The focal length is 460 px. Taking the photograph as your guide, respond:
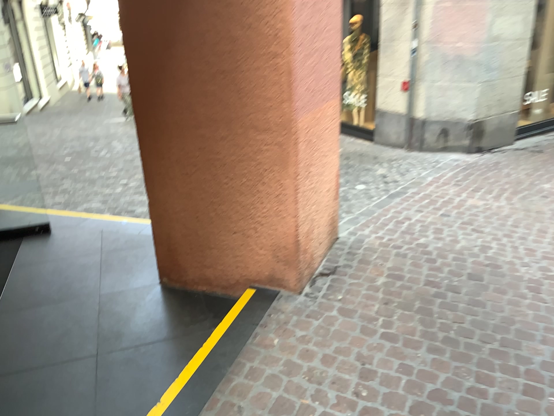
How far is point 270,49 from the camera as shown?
2.21 metres

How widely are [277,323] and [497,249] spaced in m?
1.88

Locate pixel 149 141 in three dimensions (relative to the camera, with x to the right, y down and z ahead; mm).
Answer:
(-700, -383, 2633)

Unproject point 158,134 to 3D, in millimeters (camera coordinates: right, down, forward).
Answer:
(-642, -415, 2598)

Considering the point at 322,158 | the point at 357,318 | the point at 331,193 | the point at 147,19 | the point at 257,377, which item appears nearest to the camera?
the point at 257,377

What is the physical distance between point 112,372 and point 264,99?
156 cm

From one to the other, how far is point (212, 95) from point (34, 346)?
5.49 ft

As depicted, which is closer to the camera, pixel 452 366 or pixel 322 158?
pixel 452 366

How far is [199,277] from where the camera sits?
9.47ft

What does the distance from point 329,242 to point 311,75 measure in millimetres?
1254

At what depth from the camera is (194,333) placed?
2.58 meters

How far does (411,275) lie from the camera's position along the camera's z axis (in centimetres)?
299

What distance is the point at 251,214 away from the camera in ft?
8.44

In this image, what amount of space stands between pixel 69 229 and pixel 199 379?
2.53 metres

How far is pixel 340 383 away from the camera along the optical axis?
2021mm

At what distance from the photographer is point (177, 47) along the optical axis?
2.35 metres

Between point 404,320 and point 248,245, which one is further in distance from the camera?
point 248,245

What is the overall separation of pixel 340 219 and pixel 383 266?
847 millimetres

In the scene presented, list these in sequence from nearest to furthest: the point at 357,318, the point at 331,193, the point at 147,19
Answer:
the point at 147,19
the point at 357,318
the point at 331,193

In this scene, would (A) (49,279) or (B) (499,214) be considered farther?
(B) (499,214)

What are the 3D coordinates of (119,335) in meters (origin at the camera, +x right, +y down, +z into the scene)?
(-0.86, 0.72, 2.60)

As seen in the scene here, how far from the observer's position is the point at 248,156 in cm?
245

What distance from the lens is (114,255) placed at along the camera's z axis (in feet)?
11.6
